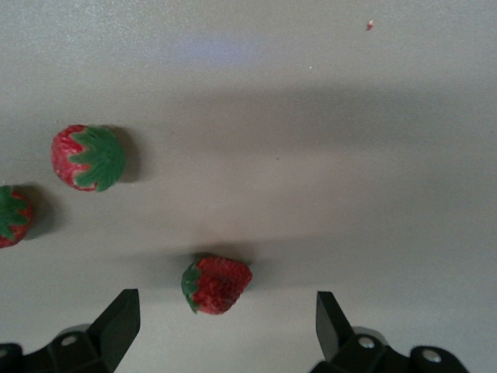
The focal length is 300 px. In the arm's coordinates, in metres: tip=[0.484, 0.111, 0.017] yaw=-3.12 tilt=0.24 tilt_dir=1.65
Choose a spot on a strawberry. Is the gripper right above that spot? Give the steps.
Strawberry: pixel (214, 281)
Spot straight below the gripper: (230, 297)
Error right in the picture: about -0.008 m
Error up in the picture: about 0.008 m
Picture right, in the arm's axes = (cos(yaw), sin(yaw)) = (cos(-3.12), sin(-3.12)) = (-1.000, -0.022)
Picture up, in the arm's axes = (-sin(yaw), cos(yaw)) = (0.022, -1.000)
Move = error right * picture right + error up * picture up = -0.008 * (-1.000, -0.022) + 0.008 * (0.022, -1.000) = (0.008, -0.008) m
New position = tip + move = (0.484, 0.111) + (0.008, -0.008) = (0.492, 0.103) m
Length of the move = sqrt(0.008^2 + (-0.008)^2) = 0.011 m
Lined up (within 0.02 m)? 0.011 < 0.02, so yes
